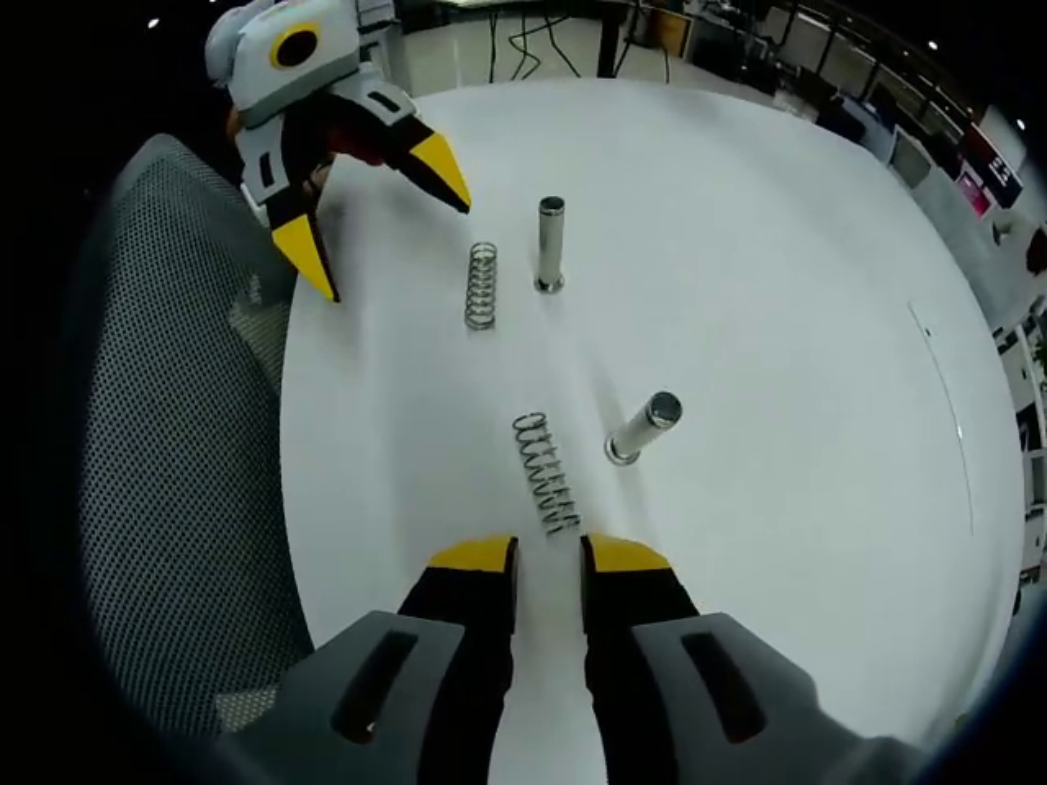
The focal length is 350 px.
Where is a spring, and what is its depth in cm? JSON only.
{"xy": [550, 489], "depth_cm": 14.6}
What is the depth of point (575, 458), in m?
0.15
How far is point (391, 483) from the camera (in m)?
0.15
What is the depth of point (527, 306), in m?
0.18
